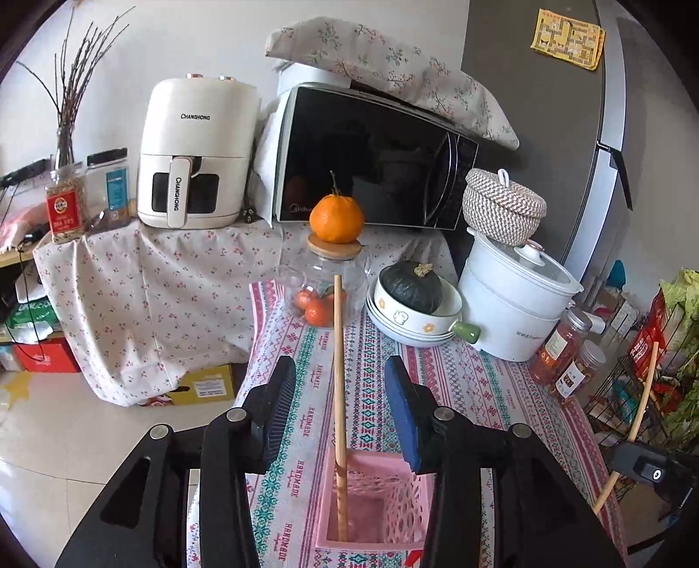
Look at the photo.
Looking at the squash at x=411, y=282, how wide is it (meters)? 0.101
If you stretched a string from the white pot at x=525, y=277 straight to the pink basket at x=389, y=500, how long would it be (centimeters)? 35.6
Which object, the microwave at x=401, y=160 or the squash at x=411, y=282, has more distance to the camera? microwave
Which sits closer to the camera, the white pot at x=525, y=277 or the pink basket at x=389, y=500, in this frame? pink basket
